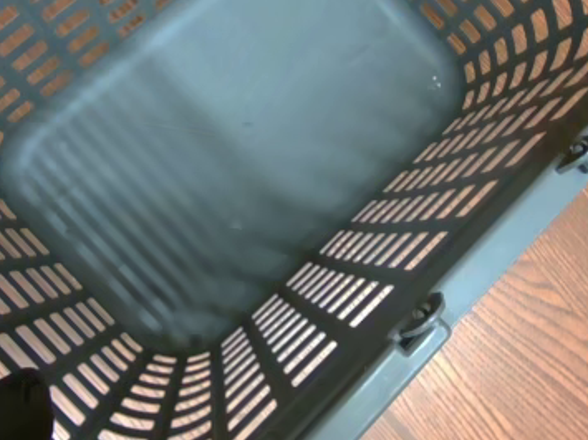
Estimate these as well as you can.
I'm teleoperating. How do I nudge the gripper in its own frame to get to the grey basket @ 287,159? 3.1 cm left, then 9.2 cm down, then 36.2 cm forward.
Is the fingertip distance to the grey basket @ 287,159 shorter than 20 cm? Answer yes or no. No.
